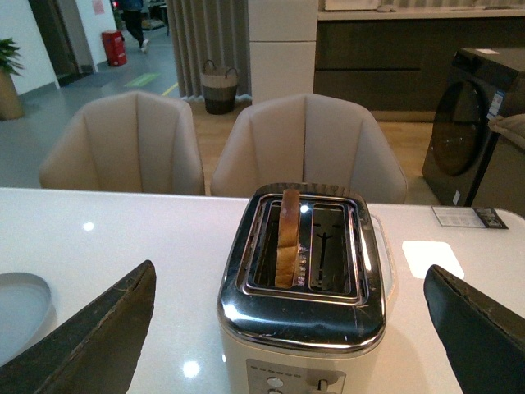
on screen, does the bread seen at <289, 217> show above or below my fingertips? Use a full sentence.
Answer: The bread seen at <289, 217> appears above the fingertips in the photo.
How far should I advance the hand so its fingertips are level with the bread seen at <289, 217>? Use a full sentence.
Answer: Looking down the gripper's axis, the fingertips are behind the bread seen at <289, 217> by 20.2 centimetres.
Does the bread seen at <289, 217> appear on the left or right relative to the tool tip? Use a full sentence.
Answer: In the photo, the bread seen at <289, 217> is found to the right of the gripper.
